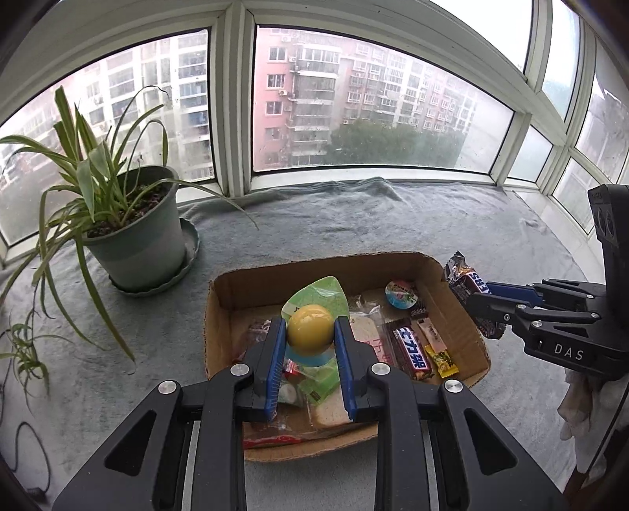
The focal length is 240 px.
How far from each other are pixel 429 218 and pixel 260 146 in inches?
14.11

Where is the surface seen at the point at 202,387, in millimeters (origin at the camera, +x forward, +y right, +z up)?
(69, -37, -44)

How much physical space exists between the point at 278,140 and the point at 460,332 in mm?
423

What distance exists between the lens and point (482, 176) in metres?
0.663

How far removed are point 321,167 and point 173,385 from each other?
48.8 centimetres

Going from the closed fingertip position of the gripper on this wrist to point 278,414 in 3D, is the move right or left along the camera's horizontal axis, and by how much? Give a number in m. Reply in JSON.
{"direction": "left", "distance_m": 0.026}

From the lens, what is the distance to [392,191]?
1.574 feet

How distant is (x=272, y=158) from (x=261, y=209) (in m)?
0.113

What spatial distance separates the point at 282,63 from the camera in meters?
0.298

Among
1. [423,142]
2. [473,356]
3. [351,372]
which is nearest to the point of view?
[351,372]

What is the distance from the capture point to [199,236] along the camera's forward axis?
32.2cm

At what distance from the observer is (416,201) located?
1.590 feet

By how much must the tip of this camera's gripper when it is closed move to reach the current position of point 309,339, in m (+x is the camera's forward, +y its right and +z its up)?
(-0.021, 0.000, -0.002)

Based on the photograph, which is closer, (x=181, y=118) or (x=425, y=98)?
(x=181, y=118)

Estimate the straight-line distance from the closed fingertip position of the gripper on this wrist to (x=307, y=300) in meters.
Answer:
0.013

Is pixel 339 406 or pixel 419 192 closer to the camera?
pixel 339 406

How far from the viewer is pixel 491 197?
0.593 metres

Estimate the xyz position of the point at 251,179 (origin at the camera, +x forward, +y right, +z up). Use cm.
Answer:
(42.9, -11.0, 15.5)

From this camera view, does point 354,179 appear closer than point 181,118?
No

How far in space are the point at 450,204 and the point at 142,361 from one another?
655 mm

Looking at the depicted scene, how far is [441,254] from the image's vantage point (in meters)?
0.373

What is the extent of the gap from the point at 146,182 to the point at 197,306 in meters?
0.190

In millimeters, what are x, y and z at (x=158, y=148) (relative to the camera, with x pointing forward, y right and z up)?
(327, -263, 195)

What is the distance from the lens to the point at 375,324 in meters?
0.222

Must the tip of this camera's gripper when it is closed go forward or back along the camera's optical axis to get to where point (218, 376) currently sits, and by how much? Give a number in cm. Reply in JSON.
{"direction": "back", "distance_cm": 5.9}

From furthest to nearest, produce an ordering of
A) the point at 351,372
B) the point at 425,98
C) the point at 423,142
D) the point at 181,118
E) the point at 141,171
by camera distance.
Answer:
1. the point at 423,142
2. the point at 425,98
3. the point at 181,118
4. the point at 141,171
5. the point at 351,372

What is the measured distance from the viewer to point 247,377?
73 millimetres
